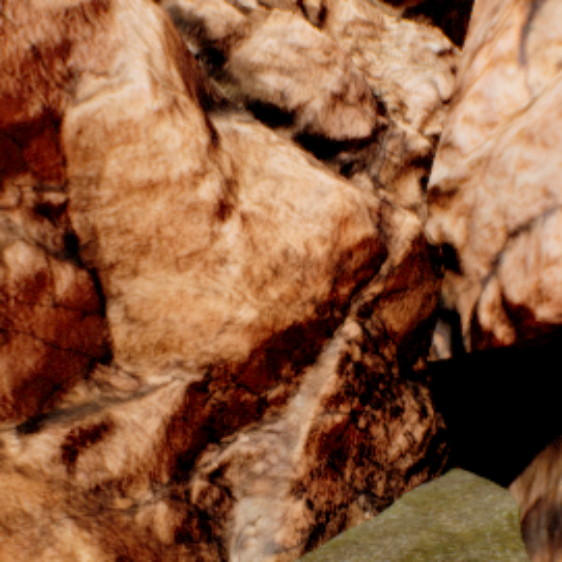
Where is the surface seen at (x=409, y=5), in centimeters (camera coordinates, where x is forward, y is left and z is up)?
(1241, -230, 470)

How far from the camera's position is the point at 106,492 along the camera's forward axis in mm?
7930

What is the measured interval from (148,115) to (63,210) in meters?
1.41

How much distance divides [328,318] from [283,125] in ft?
9.14

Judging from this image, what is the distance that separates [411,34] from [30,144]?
686 cm

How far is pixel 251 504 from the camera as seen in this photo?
9.43 metres

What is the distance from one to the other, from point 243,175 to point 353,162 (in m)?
2.42

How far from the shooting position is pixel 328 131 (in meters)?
9.89

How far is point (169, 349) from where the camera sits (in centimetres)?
857

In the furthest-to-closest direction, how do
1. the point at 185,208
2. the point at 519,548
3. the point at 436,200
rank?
the point at 436,200, the point at 519,548, the point at 185,208

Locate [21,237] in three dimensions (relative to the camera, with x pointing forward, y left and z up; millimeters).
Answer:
(7565, 2772, 402)

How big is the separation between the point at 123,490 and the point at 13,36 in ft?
16.5

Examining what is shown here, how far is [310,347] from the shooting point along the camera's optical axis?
916 centimetres

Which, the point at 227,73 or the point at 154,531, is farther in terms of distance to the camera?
the point at 227,73

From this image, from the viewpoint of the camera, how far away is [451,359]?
1061 cm

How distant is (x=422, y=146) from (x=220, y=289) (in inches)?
172

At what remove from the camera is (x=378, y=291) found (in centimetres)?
946

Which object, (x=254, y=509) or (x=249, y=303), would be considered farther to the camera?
(x=254, y=509)

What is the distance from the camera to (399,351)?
10.4 m

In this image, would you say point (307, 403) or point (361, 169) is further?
point (361, 169)

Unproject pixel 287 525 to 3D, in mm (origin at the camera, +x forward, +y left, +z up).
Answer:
(9375, -99, -3637)

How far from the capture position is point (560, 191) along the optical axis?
7.77 meters

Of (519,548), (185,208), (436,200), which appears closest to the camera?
(185,208)
